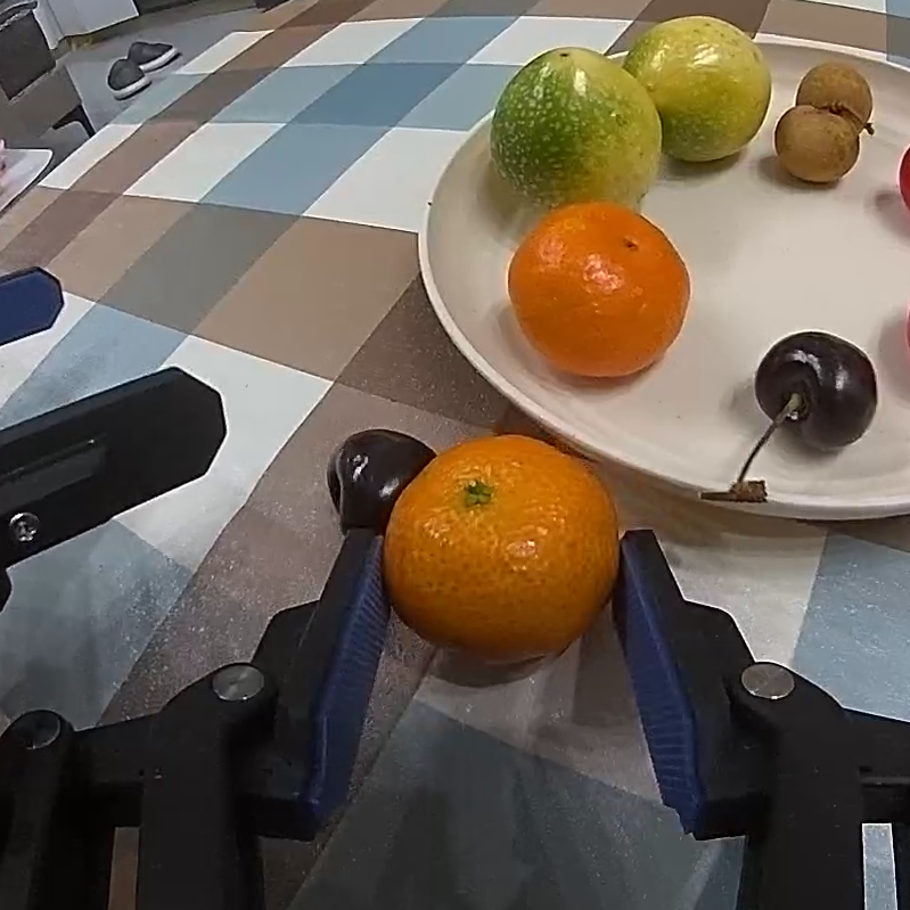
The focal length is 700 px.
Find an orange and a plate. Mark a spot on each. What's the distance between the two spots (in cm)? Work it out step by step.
Orange: pixel (500, 546), depth ≈ 10.7 cm
Plate: pixel (779, 257), depth ≈ 18.6 cm
Offset across the image ≈ 10.0 cm
Depth offset = 18.6 - 10.7 = 7.9 cm
Distance = √(offset across the image² + depth offset²) = √(10.0² + 7.9²) = 12.7 cm
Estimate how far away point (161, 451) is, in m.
0.103
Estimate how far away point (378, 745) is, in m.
0.122
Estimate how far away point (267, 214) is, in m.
0.256
